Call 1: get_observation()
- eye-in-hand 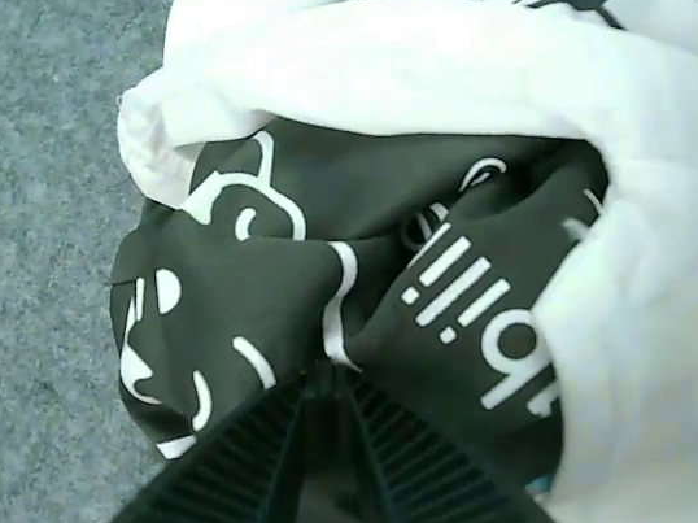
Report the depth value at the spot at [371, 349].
11.9 centimetres
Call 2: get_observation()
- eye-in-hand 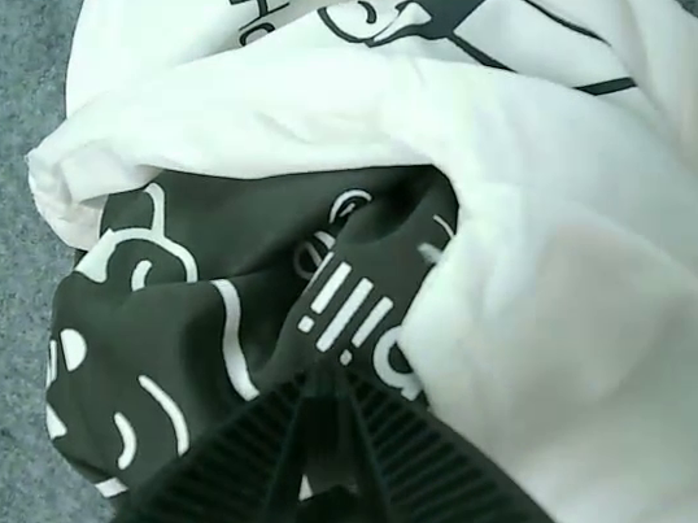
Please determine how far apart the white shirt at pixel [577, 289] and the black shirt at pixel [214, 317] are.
7.8 centimetres
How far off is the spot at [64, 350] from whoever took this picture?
13.5 centimetres
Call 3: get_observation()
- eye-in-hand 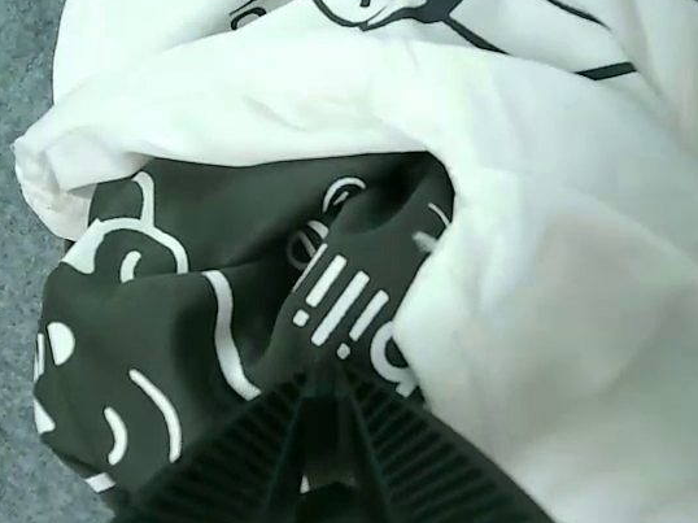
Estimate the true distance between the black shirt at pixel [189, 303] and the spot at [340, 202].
4.0 centimetres
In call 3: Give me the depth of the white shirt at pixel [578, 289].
12.4 centimetres
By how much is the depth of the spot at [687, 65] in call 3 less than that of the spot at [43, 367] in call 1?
7.8 centimetres
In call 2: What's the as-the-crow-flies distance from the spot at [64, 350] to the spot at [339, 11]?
11.5 centimetres
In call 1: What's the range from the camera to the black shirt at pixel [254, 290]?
11.3 centimetres
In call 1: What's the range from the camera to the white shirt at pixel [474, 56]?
12.5 centimetres
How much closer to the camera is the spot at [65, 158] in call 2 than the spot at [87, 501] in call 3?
6.6 centimetres
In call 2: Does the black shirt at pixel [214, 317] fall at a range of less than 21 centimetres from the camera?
yes
